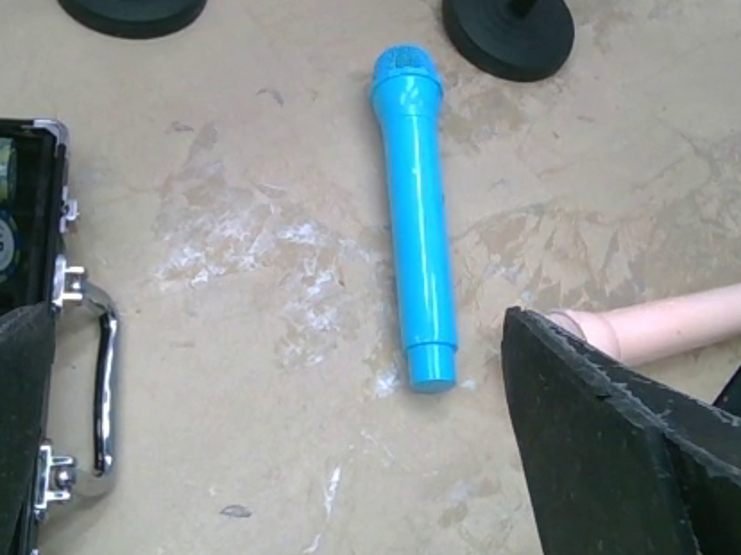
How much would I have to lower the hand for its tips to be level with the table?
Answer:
26.1 centimetres
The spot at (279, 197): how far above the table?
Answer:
0.0 centimetres
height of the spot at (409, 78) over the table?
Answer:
4.6 centimetres
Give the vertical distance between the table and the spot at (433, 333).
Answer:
2.7 centimetres
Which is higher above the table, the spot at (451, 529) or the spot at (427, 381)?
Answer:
the spot at (427, 381)
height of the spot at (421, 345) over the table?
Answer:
2.3 centimetres
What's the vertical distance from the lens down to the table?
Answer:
39.6 centimetres
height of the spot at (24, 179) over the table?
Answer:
2.8 centimetres
